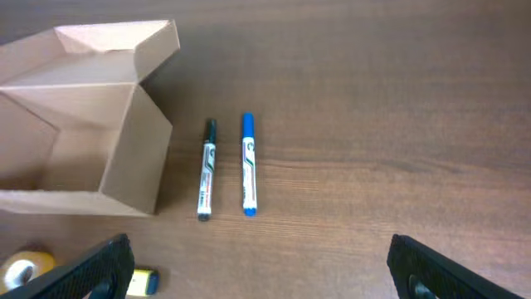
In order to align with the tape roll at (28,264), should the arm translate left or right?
Hmm, left.
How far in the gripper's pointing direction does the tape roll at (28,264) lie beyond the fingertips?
Around 162 mm forward.
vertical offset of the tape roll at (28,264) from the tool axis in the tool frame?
Move 191 mm down.
